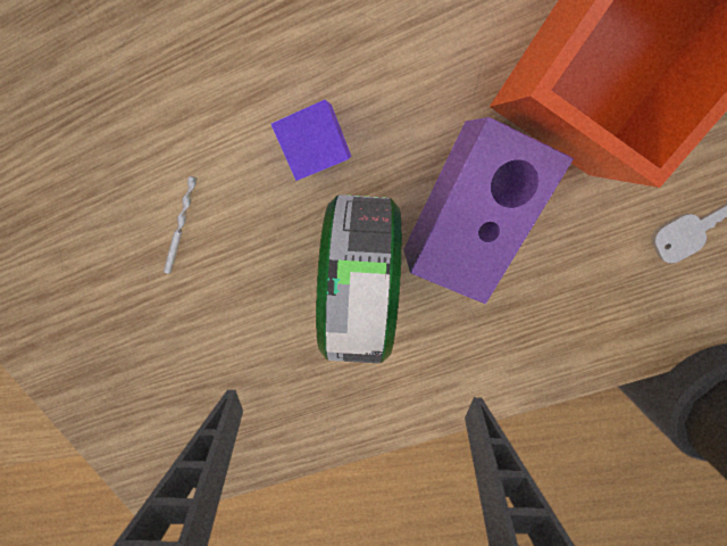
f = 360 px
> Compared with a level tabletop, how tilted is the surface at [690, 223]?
0 deg
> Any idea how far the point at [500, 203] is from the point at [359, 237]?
8 centimeters
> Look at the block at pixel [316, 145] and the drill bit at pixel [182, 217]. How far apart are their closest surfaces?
6 centimeters
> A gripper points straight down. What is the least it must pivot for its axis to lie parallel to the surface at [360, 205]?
14 deg
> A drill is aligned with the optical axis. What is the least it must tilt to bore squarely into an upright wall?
69 deg
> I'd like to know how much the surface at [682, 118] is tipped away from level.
90 deg
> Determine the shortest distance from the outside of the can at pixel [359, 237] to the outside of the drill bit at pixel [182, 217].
9 centimeters
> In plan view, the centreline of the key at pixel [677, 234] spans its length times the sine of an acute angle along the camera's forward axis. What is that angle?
36 deg
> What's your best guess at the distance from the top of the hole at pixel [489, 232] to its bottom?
2 centimeters
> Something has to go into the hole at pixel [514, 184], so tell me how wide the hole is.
2 centimeters
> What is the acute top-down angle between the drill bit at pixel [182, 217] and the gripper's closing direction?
68 deg
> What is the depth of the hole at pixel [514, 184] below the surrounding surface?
3 centimeters
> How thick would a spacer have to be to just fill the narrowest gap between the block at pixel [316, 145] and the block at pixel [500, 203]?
5 centimeters
